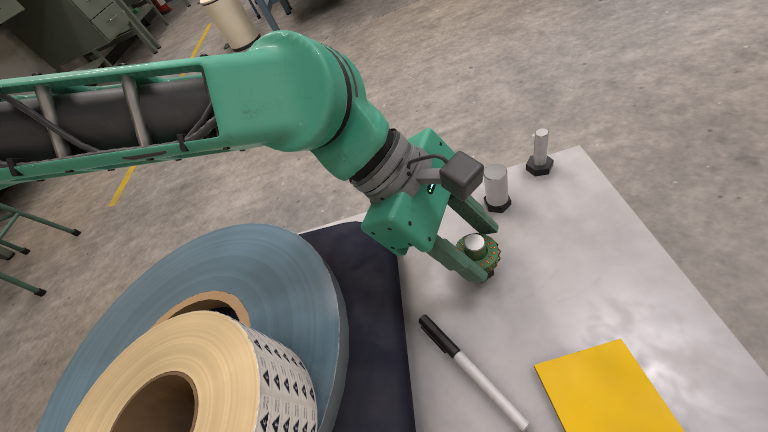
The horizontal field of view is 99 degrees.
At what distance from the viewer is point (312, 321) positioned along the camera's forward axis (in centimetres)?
35.9

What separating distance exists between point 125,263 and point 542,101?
177.1cm

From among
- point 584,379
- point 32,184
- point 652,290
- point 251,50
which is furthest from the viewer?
point 32,184

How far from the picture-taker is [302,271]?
0.405m

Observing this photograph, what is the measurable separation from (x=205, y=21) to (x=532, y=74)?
11.710 feet

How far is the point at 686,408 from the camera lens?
272 mm

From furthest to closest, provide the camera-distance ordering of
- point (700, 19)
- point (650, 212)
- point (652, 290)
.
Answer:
point (700, 19)
point (650, 212)
point (652, 290)

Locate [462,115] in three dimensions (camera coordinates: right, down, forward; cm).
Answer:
(30.2, -38.7, 125.9)

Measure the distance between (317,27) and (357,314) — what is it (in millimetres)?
2439

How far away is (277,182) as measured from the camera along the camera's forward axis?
137.6cm

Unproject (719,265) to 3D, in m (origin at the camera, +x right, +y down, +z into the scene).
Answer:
(0.723, 0.107, 0.705)

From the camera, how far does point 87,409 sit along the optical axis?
273mm

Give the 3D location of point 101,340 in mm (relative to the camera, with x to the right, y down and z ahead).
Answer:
(-382, 168, 443)

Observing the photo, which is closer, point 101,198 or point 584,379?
point 584,379

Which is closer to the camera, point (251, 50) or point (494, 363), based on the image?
point (251, 50)

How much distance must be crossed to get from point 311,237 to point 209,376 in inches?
9.31

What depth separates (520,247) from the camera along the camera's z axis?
1.315ft

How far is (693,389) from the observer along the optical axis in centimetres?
27.8

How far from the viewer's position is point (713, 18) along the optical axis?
114.6 centimetres

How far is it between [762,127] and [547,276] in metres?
0.988

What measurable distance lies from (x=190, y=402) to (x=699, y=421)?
44.1cm

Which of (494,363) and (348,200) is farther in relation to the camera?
(348,200)

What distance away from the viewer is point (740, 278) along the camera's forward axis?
0.680 m
